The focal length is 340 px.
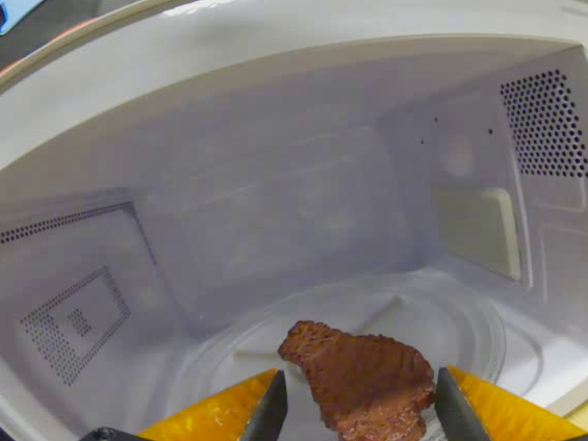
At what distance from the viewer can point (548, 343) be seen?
142mm

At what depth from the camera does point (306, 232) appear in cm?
37.2

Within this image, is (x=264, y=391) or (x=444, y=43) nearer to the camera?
(x=444, y=43)

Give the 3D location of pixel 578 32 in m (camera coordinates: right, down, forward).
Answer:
(0.107, -0.092, 0.075)

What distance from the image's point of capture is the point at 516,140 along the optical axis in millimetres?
146

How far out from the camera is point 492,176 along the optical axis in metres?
0.177

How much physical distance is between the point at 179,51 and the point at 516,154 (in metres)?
0.169

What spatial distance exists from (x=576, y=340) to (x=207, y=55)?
22.5 cm

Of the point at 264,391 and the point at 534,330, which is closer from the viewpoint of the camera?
the point at 264,391

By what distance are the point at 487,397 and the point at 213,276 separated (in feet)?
1.048

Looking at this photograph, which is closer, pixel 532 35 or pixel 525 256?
pixel 532 35

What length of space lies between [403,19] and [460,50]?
0.033m

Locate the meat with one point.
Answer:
(363, 388)

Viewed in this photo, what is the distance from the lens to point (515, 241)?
0.169m

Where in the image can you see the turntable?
(483,336)

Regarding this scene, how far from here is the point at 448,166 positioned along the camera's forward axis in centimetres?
23.0

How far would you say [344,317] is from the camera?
0.848 ft

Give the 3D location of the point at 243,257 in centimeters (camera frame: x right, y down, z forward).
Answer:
(-5.8, 4.6, 36.9)

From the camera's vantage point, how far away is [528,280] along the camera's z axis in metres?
0.164
